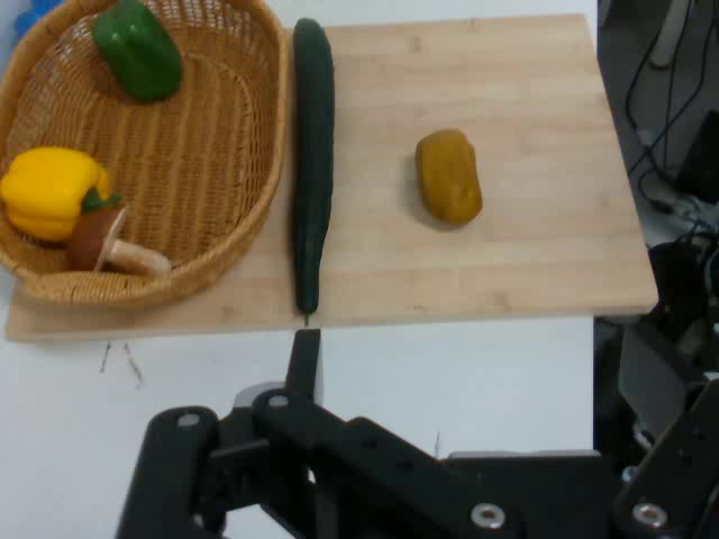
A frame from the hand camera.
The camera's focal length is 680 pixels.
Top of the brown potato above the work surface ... 5.1 cm
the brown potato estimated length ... 9.1 cm
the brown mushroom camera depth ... 56.0 cm
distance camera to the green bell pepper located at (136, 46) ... 64.9 cm
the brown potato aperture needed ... 5.0 cm
